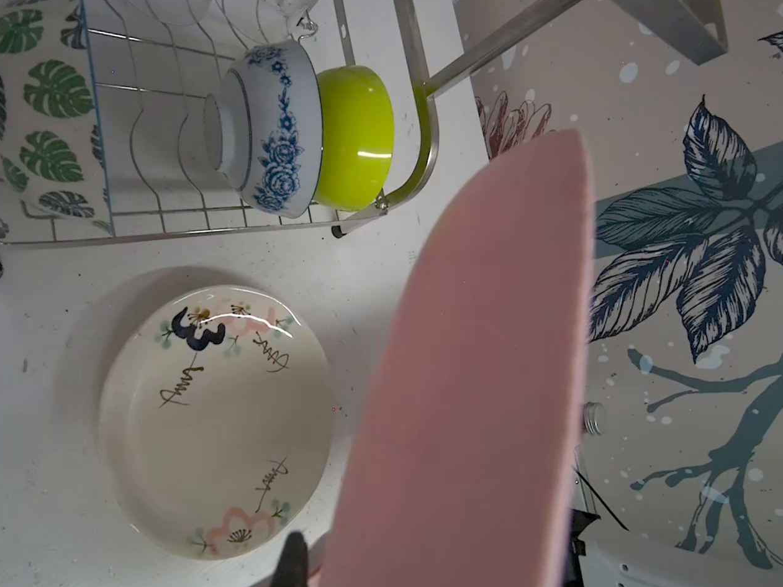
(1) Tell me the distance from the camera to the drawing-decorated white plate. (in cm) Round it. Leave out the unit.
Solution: 34
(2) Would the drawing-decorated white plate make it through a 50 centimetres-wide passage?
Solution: yes
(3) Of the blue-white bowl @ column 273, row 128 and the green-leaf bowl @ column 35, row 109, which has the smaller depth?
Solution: green-leaf bowl
